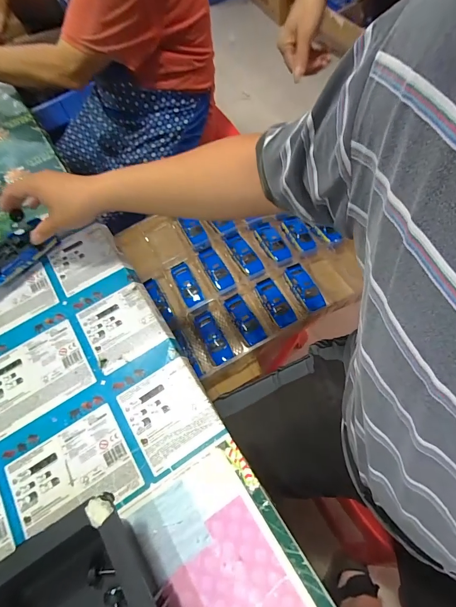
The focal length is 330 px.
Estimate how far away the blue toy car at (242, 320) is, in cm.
75.4
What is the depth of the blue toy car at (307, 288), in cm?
77.3
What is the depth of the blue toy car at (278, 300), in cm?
76.3
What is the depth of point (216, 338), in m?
0.741
